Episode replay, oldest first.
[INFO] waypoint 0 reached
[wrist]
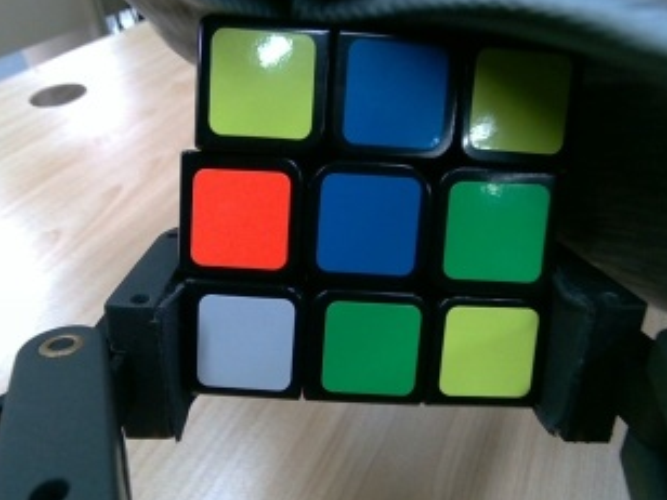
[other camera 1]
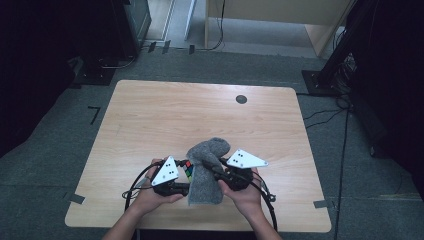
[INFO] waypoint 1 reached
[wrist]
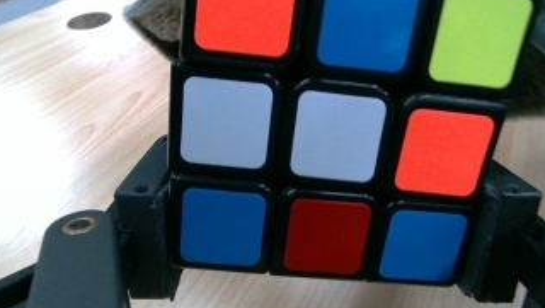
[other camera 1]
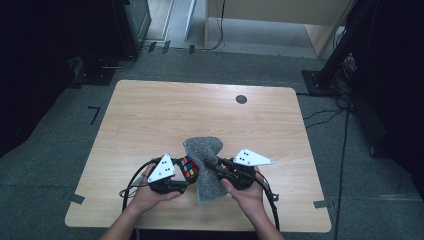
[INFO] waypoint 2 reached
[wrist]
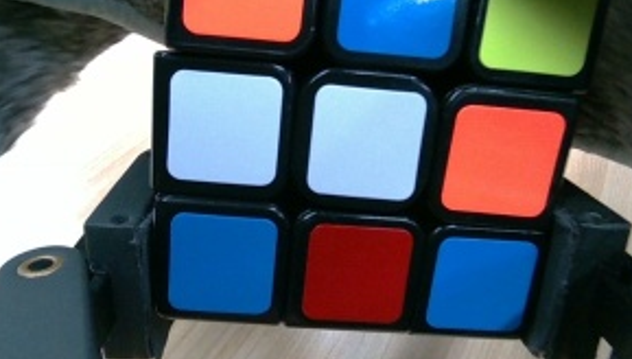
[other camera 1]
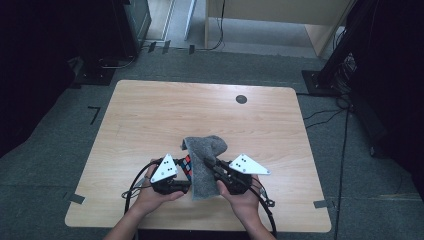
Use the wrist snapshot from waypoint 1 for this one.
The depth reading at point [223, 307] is 17.2 cm.
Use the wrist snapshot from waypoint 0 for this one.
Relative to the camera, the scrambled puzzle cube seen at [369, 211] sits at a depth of 8.0 cm.
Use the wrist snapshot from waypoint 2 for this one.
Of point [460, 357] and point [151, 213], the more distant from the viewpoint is point [460, 357].
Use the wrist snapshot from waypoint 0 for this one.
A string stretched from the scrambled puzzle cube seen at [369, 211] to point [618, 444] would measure 15.3 cm.
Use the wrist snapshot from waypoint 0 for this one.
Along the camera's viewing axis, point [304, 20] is 7.5 cm out.
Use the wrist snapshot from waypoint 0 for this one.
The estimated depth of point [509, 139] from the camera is 8.0 cm.
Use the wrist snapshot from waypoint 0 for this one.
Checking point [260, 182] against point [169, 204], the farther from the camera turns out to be point [169, 204].
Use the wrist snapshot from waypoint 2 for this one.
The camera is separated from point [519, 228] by 8.1 cm.
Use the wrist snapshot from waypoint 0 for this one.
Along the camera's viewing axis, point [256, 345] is 8.2 cm out.
